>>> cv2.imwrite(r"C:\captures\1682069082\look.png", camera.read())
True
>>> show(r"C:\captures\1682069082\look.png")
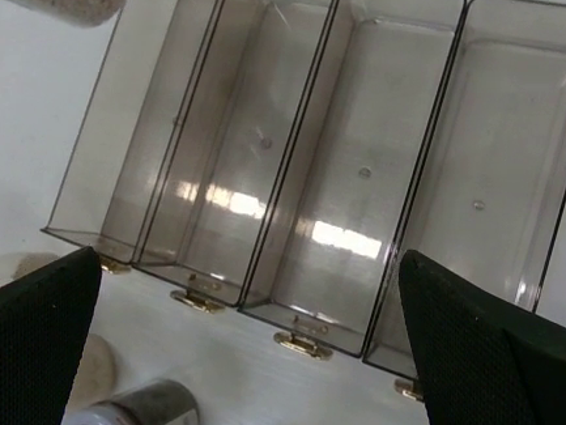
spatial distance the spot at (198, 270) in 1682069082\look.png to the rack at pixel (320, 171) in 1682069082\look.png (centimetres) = 12.0
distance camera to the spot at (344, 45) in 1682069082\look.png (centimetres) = 37.7
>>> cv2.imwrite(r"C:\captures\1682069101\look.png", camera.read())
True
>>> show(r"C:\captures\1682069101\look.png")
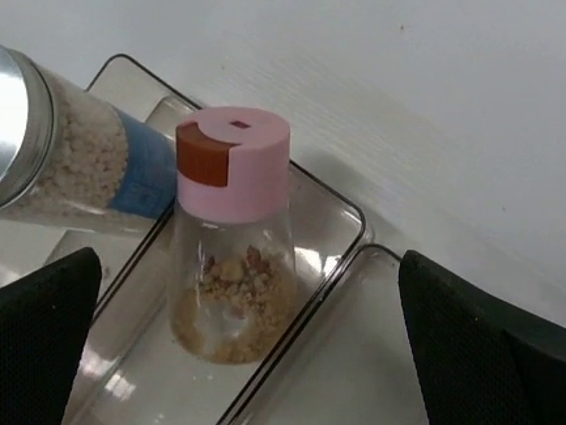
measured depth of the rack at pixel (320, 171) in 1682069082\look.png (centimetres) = 37.7
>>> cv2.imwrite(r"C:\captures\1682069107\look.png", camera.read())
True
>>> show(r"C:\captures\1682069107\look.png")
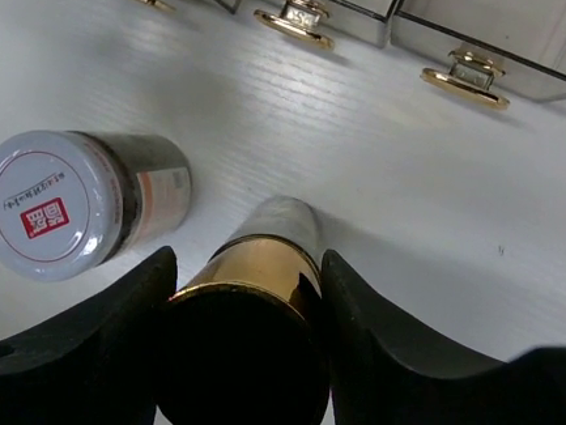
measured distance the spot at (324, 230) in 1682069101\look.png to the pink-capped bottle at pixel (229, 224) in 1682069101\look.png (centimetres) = 9.0
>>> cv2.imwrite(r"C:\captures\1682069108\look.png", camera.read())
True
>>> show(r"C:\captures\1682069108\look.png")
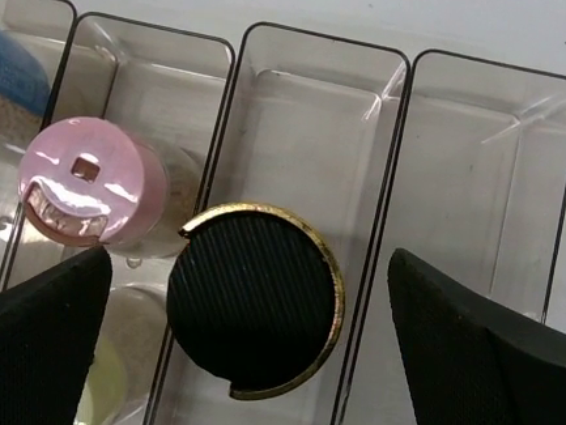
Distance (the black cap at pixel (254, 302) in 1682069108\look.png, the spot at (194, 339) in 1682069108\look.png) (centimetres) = 2.0
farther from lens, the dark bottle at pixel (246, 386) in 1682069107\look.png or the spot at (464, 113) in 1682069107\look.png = spot at (464, 113) in 1682069107\look.png
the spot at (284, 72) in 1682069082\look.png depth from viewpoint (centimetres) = 39.2
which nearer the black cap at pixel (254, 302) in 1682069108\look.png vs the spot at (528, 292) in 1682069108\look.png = black cap at pixel (254, 302) in 1682069108\look.png
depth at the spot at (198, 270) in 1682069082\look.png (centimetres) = 39.6
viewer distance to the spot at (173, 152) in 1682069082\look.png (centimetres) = 41.2
